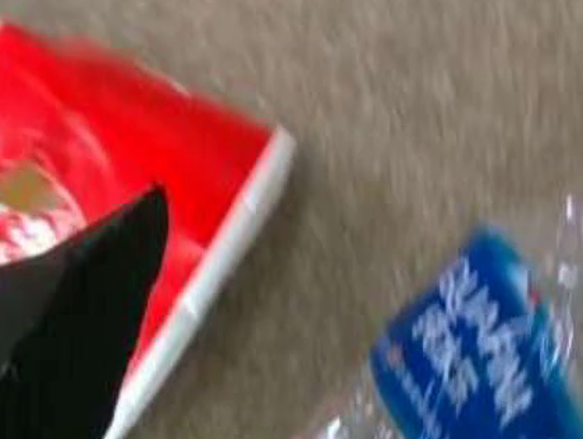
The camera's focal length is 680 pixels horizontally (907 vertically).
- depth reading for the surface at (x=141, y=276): 5 in.
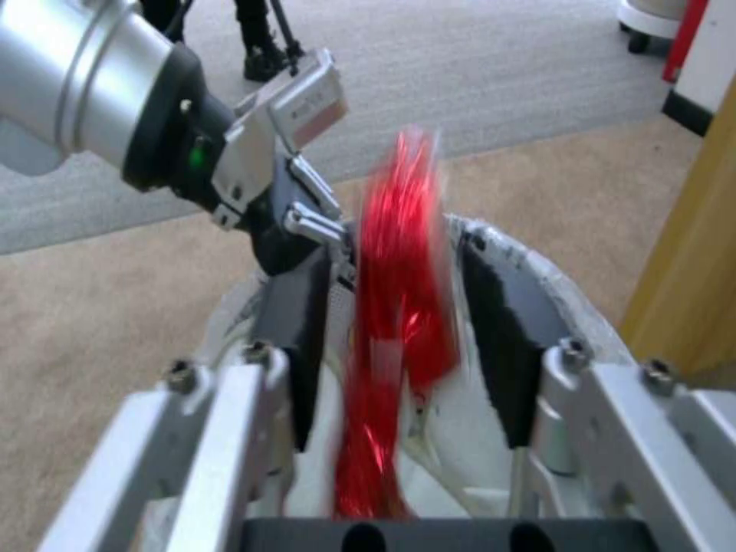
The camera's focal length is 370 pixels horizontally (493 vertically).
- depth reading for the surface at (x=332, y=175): 40 in.
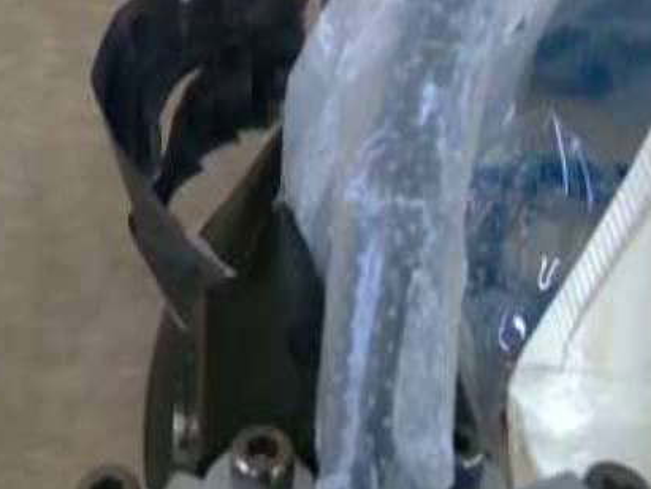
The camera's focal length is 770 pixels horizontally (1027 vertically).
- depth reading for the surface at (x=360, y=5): 5 in.
